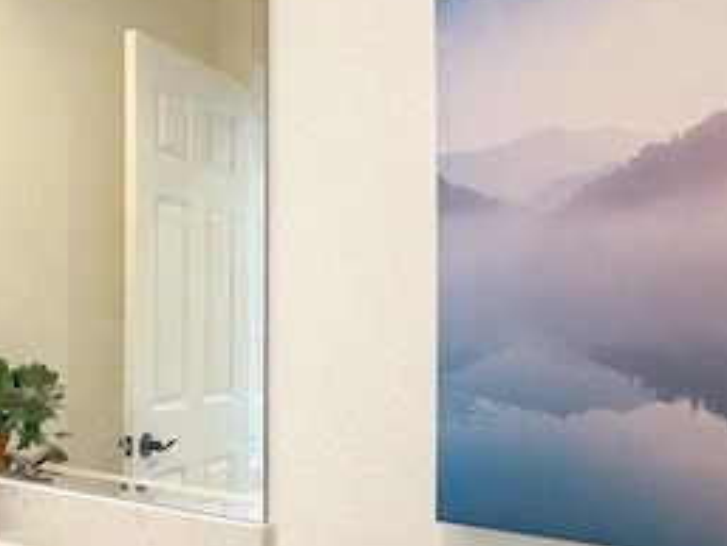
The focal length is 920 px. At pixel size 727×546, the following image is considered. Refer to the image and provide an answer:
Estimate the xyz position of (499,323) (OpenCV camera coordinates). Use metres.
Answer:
(0.15, 0.06, 1.11)

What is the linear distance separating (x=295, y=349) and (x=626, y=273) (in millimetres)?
456

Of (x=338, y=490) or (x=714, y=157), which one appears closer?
(x=714, y=157)

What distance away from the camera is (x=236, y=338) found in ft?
4.35

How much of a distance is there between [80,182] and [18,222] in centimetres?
17

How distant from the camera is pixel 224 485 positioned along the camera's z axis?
1326mm

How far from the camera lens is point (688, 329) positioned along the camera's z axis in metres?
1.01

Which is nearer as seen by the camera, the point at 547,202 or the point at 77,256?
the point at 547,202

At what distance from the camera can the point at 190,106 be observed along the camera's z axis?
141 centimetres

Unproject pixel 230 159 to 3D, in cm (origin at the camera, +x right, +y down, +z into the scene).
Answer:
(-20, -16, 134)

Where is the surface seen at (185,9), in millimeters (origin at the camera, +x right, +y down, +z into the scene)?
(-276, -399, 1398)

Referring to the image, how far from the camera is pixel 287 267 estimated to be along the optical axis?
1284mm

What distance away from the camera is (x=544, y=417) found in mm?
1086

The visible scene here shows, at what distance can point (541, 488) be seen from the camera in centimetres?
108

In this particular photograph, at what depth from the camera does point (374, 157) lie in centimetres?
123

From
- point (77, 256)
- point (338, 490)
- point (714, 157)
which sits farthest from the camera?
point (77, 256)

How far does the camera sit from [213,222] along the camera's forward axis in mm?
1366

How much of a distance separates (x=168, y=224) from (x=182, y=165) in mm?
95

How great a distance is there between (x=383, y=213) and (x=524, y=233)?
0.20 metres

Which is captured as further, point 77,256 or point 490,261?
point 77,256

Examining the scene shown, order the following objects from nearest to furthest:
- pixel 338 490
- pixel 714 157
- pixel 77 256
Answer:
1. pixel 714 157
2. pixel 338 490
3. pixel 77 256

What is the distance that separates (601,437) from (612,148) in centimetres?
32

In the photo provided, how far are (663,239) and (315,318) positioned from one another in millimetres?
459
